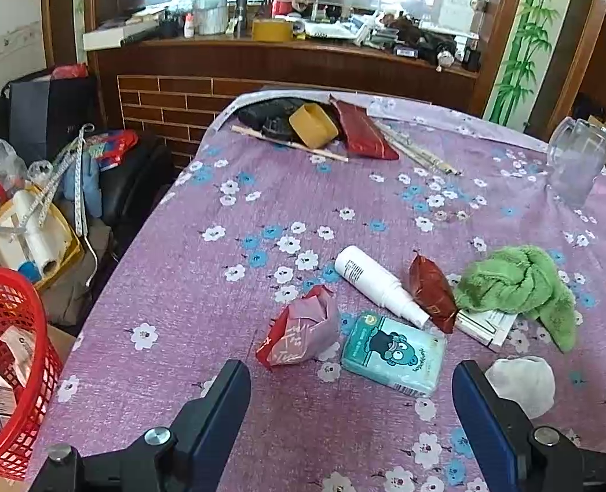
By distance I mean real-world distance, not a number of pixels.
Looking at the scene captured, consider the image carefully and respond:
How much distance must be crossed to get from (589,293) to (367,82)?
71.0 centimetres

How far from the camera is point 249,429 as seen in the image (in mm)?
222

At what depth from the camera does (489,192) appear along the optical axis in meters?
0.482

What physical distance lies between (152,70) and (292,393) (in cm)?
103.4

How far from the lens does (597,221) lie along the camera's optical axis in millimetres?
467

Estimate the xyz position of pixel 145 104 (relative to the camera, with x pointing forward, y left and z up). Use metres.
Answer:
(1.002, 0.515, 0.458)

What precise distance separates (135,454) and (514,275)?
0.304 m

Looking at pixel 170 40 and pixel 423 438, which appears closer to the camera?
pixel 423 438

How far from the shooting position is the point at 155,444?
0.231 feet

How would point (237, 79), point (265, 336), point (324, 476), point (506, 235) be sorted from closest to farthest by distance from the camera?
point (324, 476) → point (265, 336) → point (506, 235) → point (237, 79)

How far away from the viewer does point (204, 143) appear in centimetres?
53.9

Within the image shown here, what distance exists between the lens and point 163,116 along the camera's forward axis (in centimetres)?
101.3

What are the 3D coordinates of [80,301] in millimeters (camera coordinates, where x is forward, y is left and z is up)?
(658, 491, -107)

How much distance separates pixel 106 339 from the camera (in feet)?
0.856

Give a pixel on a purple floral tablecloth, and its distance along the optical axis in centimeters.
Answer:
(292, 485), 19.3 centimeters

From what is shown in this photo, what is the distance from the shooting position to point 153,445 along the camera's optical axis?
2.75 inches

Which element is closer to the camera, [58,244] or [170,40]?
[58,244]

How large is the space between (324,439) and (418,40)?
92.3cm
